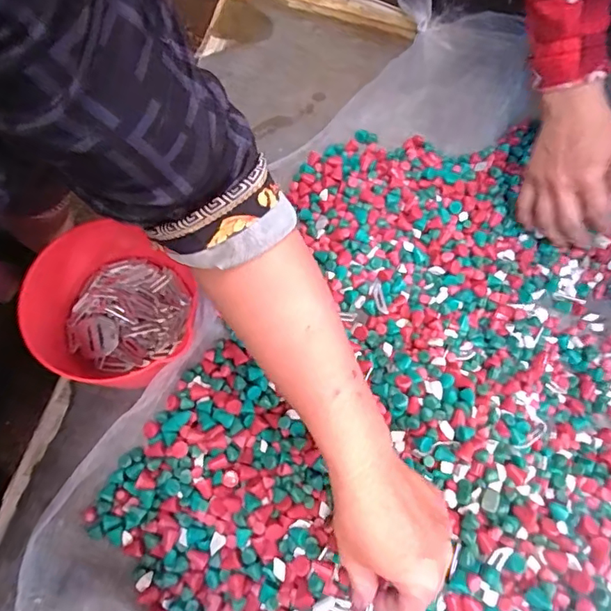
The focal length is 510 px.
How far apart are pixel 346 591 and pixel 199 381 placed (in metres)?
0.22

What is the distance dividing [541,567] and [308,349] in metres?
0.25

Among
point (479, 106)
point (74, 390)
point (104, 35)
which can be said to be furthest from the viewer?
point (479, 106)

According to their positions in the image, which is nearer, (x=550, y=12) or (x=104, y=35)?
(x=104, y=35)

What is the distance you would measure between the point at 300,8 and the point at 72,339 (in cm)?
50.7

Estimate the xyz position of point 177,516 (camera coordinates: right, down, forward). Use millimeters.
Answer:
(-111, 182, 436)

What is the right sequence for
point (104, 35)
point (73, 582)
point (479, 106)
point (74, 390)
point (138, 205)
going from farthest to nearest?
point (479, 106) → point (74, 390) → point (73, 582) → point (138, 205) → point (104, 35)

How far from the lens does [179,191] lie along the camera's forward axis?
28.4 cm

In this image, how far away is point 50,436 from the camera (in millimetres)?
469

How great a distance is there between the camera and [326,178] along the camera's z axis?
22.34 inches

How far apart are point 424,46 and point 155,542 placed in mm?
632

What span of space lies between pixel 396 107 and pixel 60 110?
473 mm

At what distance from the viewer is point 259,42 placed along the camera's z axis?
641mm

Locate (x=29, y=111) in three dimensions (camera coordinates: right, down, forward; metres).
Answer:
(-0.119, -0.083, 0.218)

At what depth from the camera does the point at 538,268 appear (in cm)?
54.4

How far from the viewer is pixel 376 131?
1.982ft

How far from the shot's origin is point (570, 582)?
1.223ft

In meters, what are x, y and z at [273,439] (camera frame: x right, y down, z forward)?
(-0.029, 0.121, 0.459)

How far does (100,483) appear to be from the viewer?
0.45m

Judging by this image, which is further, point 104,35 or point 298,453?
point 298,453

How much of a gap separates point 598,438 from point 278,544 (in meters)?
0.32

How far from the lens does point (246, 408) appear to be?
461 mm

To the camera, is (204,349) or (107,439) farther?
(204,349)
